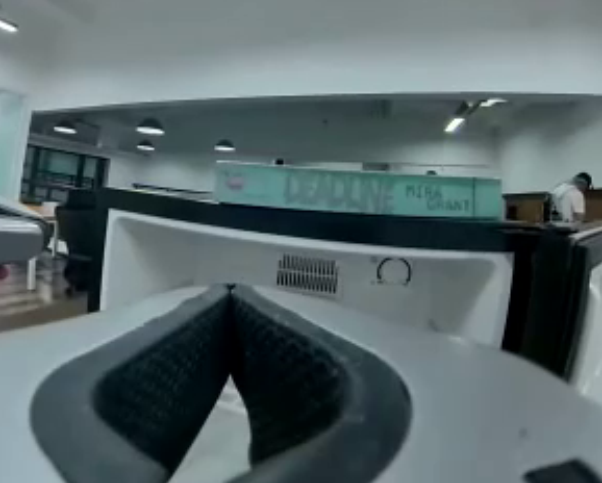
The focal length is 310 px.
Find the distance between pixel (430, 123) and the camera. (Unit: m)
3.77 meters

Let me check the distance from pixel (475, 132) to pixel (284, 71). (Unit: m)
2.63 meters

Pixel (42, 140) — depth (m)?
3.67 meters

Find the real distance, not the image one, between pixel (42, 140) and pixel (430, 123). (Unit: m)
5.66 meters

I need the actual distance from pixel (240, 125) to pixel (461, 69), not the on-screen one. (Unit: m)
2.72 meters

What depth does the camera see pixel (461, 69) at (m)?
2.36 meters

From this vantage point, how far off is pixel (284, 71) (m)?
2.64 meters

